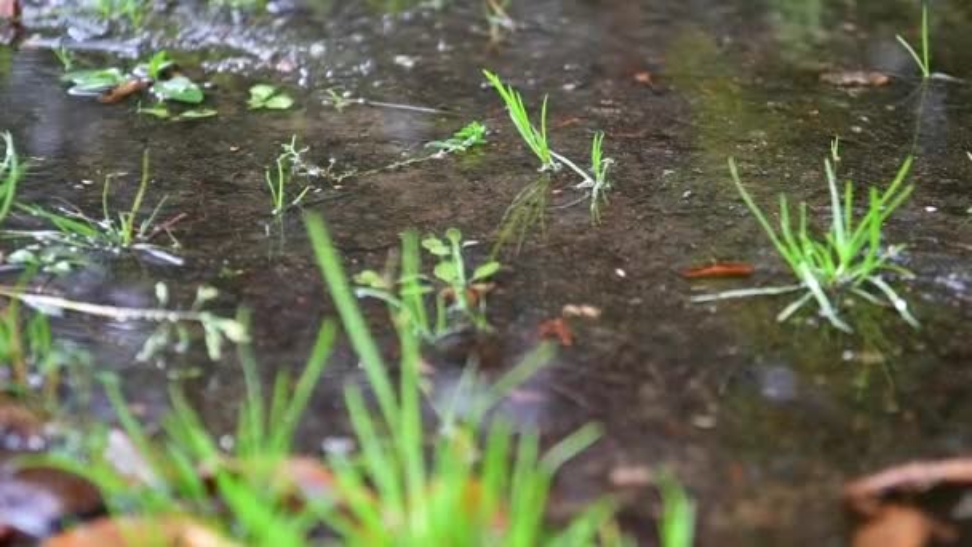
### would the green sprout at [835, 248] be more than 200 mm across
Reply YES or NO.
NO

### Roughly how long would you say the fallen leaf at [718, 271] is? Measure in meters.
0.029

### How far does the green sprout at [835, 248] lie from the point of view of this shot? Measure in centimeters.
63.4

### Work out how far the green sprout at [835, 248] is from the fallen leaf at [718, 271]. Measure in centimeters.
4.8

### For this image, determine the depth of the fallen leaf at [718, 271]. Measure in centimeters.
63.6

